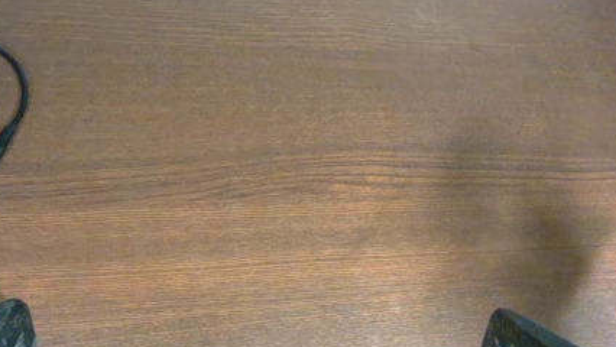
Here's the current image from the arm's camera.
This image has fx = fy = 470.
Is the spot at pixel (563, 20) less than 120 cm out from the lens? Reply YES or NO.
YES
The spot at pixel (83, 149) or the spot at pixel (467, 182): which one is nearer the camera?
the spot at pixel (83, 149)
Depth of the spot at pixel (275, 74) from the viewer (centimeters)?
48.9 cm
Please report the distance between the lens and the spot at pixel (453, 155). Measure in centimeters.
50.6 cm
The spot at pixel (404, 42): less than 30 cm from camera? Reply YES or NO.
NO
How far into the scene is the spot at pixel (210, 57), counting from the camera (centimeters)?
47.7 cm
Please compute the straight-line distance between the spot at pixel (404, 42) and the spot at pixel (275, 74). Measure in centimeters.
16.4 cm
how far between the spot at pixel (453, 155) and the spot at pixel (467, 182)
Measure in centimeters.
3.2 cm
